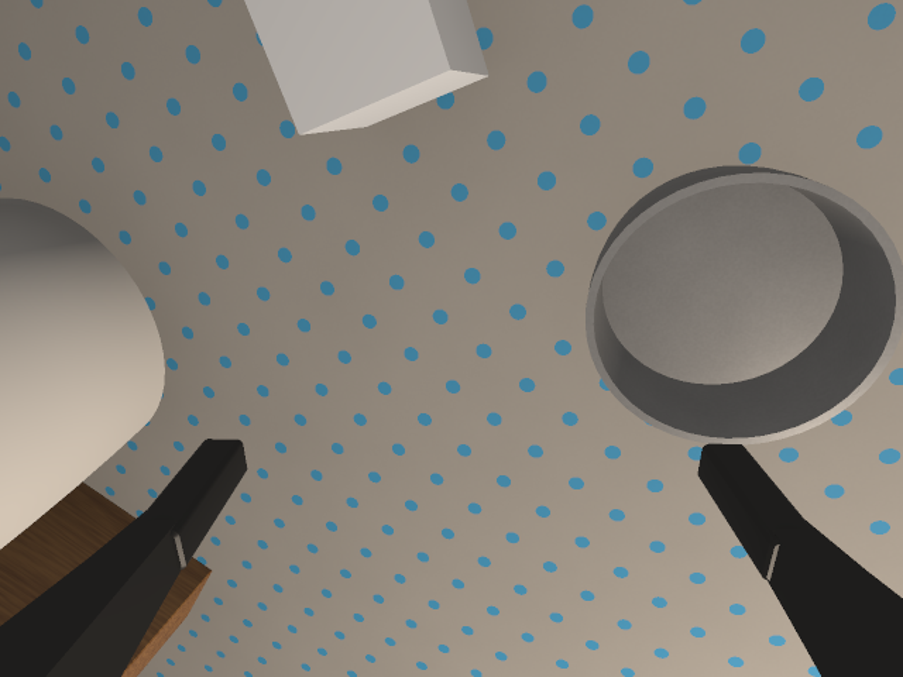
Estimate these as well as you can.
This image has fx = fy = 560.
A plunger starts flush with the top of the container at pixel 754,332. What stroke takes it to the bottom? 2.4cm
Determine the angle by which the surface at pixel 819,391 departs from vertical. 2°
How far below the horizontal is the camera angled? 62°
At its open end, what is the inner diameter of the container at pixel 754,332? 5.7cm
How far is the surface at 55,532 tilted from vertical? 0°
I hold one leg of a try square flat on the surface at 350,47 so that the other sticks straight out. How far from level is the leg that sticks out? 90°
